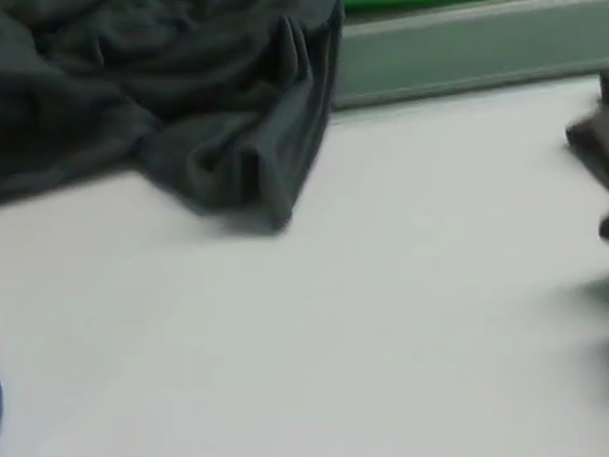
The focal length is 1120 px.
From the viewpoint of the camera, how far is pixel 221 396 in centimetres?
38.2

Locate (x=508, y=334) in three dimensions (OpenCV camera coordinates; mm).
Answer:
(71, 37, 400)

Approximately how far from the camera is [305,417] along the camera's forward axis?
370mm

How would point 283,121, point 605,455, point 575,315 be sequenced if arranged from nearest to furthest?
point 605,455
point 575,315
point 283,121

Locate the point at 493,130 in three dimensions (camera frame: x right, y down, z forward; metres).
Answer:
(0.087, -0.045, 0.531)

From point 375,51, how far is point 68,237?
216mm

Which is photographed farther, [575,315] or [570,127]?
[570,127]

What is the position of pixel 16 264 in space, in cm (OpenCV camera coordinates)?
(-11.9, 1.5, 46.1)

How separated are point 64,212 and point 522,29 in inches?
10.80

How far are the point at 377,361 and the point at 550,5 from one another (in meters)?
0.324

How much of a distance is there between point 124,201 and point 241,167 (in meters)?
0.063

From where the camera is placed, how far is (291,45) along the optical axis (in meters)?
0.537

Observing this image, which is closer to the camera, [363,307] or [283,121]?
[363,307]

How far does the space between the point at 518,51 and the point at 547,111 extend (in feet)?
0.215

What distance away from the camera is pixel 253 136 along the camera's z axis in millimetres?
479

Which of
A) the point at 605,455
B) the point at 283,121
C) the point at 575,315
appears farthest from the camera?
the point at 283,121

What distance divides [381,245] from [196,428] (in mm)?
124

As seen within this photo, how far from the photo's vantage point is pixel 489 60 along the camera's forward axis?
0.590m

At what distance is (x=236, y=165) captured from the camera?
1.537 ft

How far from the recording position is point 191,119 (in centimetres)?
52.2

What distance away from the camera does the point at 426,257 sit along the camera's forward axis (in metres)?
0.444

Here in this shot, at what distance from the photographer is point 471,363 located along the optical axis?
15.29 inches

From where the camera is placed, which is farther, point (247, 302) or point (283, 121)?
point (283, 121)
